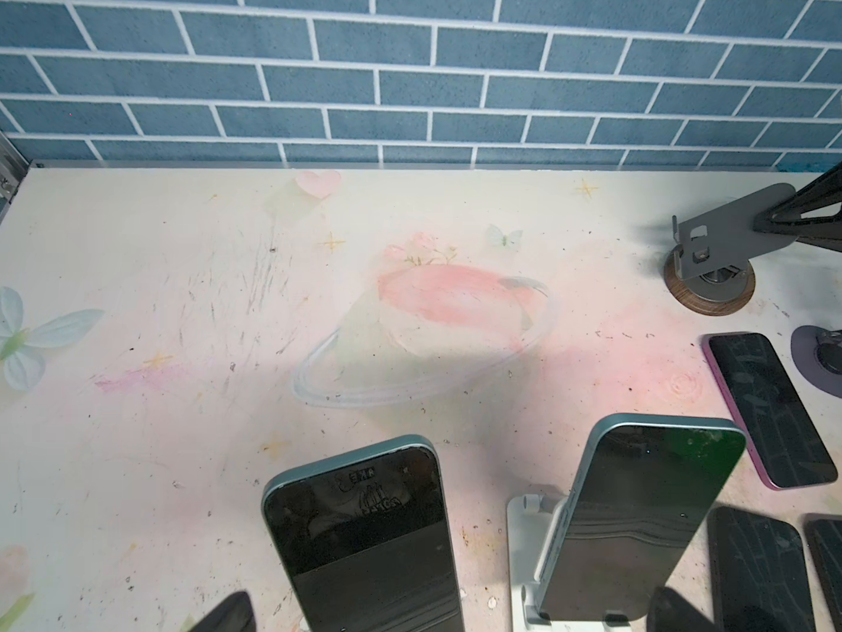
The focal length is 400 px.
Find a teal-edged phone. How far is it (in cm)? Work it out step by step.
Location: (355, 560)
Opposite edges: (294, 595), (452, 550)
Size in pixels = sqrt((452 - 294)**2 + (595 - 550)**2) = 164 px
Real size ~ 7.1 cm
Distance from the camera = focal length * real size / size in pixels = 400 * 7.1 / 164 = 17.3 cm
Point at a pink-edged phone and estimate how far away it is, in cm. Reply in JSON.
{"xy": [770, 412], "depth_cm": 37.9}
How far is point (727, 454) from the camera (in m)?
0.18
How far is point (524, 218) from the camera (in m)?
0.49
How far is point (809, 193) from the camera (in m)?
0.34
